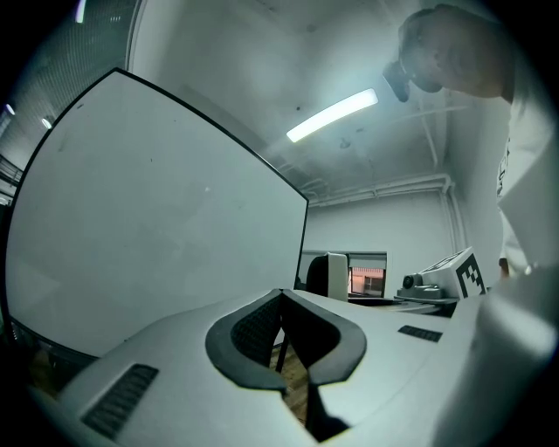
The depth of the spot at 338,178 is 272 centimetres.
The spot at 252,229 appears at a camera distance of 53 centimetres.
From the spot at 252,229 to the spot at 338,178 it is 279 centimetres.
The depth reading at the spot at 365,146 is 188 centimetres.
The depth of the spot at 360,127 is 164 centimetres.
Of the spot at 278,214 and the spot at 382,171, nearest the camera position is the spot at 278,214.
